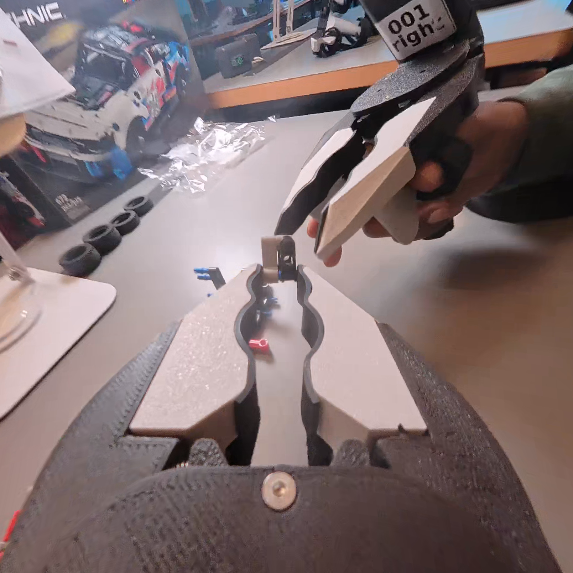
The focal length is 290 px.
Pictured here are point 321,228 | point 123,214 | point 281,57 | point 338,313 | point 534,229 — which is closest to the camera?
point 338,313

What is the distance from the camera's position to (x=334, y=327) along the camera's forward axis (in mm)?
93

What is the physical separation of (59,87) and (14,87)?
53 millimetres

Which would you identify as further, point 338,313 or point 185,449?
point 338,313

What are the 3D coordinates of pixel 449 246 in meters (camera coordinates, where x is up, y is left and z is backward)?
(0.036, -0.149, -0.266)

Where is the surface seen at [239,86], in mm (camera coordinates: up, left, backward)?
(432, 102, -633)

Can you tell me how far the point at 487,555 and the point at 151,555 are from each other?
0.165 feet

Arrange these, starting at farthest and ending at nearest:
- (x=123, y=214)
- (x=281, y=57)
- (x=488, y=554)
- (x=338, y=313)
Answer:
1. (x=281, y=57)
2. (x=123, y=214)
3. (x=338, y=313)
4. (x=488, y=554)

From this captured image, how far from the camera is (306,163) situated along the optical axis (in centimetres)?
20.1

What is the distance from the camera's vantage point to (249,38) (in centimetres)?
75.6

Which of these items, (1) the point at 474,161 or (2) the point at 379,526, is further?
(1) the point at 474,161

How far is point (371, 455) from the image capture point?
63 mm

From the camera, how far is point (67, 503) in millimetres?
50

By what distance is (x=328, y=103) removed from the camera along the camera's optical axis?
1.988 feet

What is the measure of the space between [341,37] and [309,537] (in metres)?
0.85

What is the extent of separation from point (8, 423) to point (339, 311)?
0.30 m

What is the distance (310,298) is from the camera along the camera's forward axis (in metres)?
0.11

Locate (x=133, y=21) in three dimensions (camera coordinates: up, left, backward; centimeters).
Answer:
(42.7, 24.7, -47.1)

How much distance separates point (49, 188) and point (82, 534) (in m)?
0.54

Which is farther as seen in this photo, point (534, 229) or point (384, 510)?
point (534, 229)

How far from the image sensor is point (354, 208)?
0.14 meters

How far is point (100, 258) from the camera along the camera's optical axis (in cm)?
37.5

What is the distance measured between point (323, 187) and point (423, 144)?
0.06 metres
